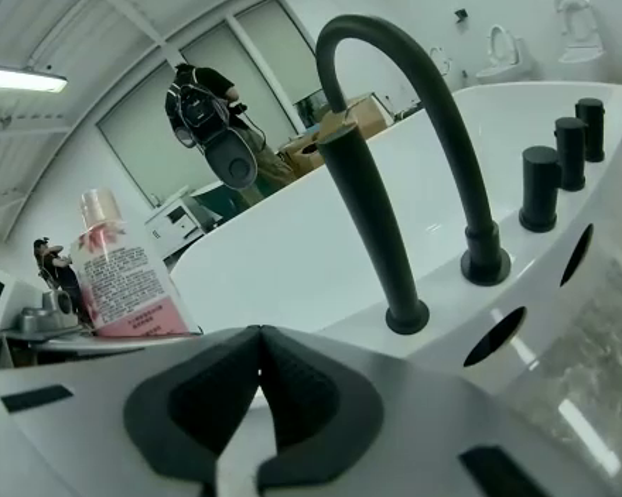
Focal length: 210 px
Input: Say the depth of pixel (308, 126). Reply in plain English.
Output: I'd say 302 cm.
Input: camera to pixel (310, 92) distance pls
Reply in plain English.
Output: Somewhere near 280 cm.
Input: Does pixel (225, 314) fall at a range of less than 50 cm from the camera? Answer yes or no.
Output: No.
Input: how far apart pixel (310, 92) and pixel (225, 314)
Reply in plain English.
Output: ~331 cm
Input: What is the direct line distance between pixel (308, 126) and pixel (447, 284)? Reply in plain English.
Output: Roughly 339 cm.
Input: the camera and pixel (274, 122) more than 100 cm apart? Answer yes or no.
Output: Yes.
